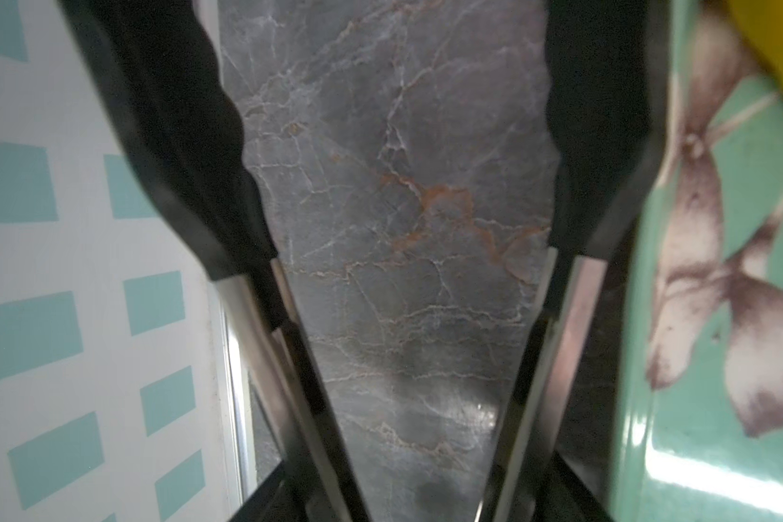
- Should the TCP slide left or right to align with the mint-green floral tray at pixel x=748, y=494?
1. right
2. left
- 1.
